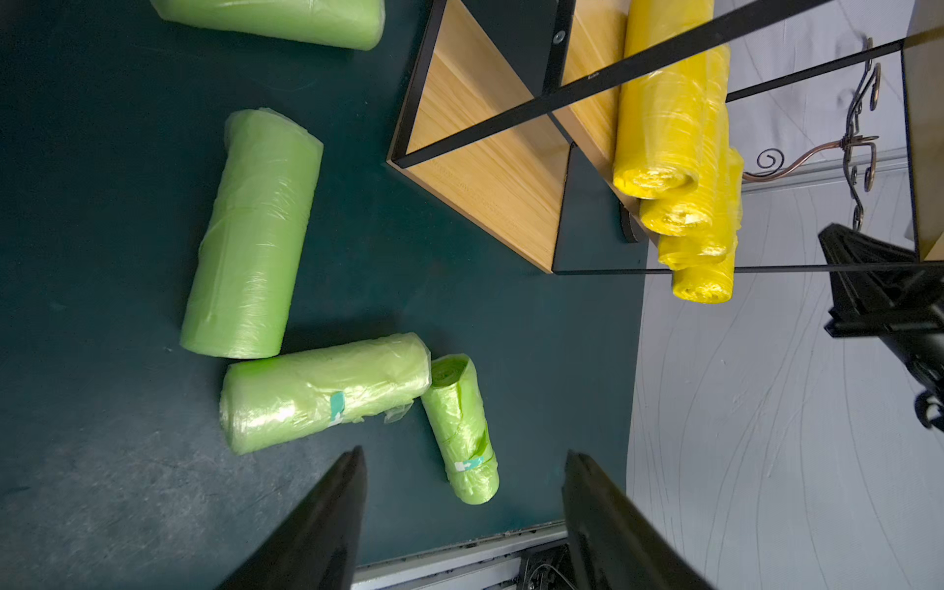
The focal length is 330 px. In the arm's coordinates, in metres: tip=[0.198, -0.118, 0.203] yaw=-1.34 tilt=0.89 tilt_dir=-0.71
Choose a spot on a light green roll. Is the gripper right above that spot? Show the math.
Light green roll: pixel (286, 396)
Going straight down, the gripper lands at: (290, 374)
Offset right in the picture ≈ -0.004 m
Offset up in the picture ≈ -0.011 m
Picture right, in the arm's axes = (cos(yaw), sin(yaw)) = (cos(-1.34), sin(-1.34)) = (0.229, -0.973)
Picture up, in the arm's axes = (-sin(yaw), cos(yaw)) = (0.973, 0.229)
Move = offset right × picture right + offset up × picture up = -0.004 × (0.229, -0.973) + (-0.011) × (0.973, 0.229) = (-0.012, 0.001) m
Target = tip + move = (0.198, -0.118) + (-0.012, 0.001) = (0.186, -0.117) m
Length of the move = √((-0.012)² + 0.001²) = 0.012 m
Lined up (within 0.02 m)? 0.012 < 0.02, so yes
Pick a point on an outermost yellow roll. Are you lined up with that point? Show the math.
Outermost yellow roll: pixel (660, 121)
Going straight down, the gripper lands at: (290, 374)
Offset right in the picture ≈ 0.157 m
Offset up in the picture ≈ 0.143 m
Picture right, in the arm's axes = (cos(yaw), sin(yaw)) = (cos(-1.34), sin(-1.34)) = (0.229, -0.973)
Picture up, in the arm's axes = (-sin(yaw), cos(yaw)) = (0.973, 0.229)
Move = offset right × picture right + offset up × picture up = 0.157 × (0.229, -0.973) + 0.143 × (0.973, 0.229) = (0.175, -0.120) m
Target = tip + move = (0.198, -0.118) + (0.175, -0.120) = (0.373, -0.238) m
Length of the move = √(0.175² + (-0.120)²) = 0.212 m
Lined up (within 0.02 m)? 0.212 ≥ 0.02, so no
